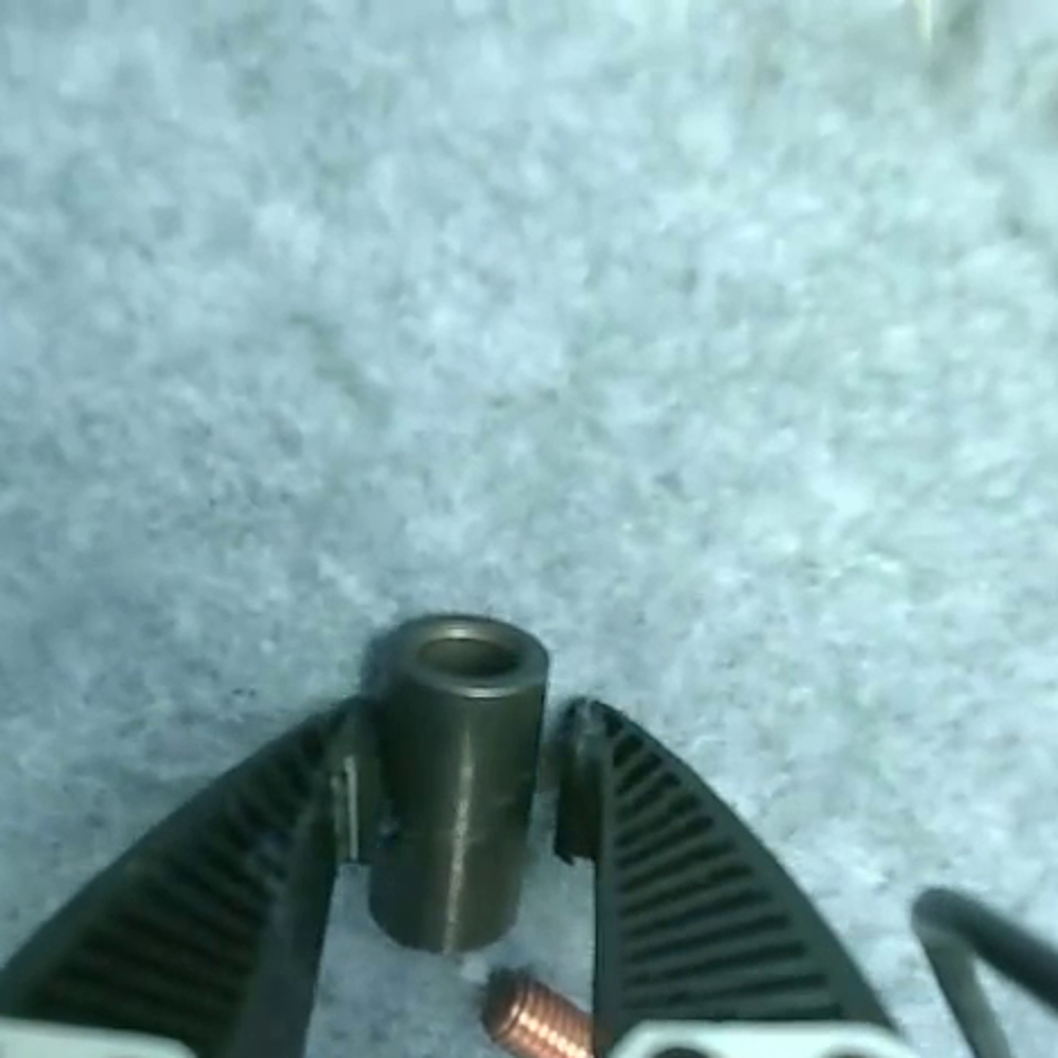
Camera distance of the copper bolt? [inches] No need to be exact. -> around 5 inches
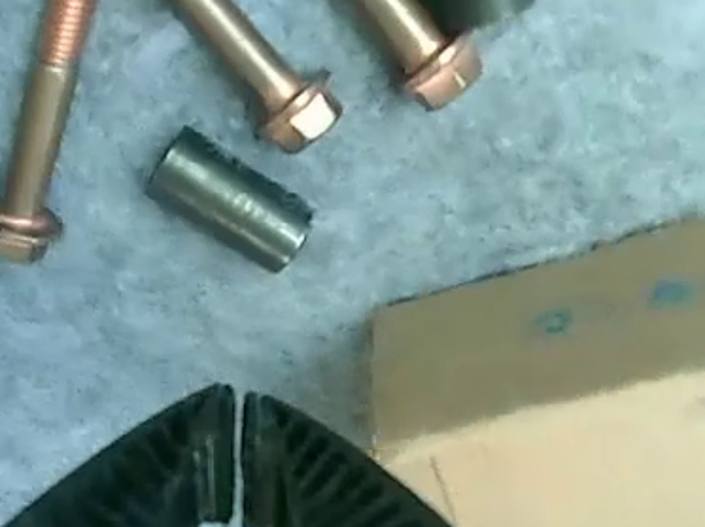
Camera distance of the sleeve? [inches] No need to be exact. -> around 7 inches
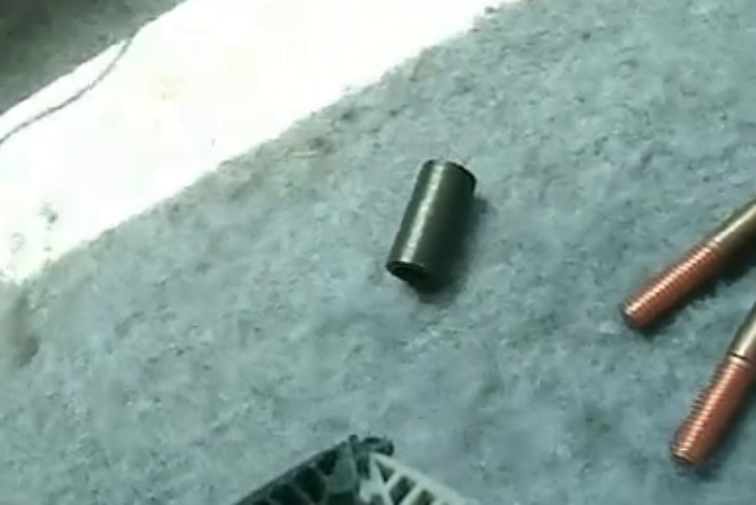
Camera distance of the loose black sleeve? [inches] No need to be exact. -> around 10 inches
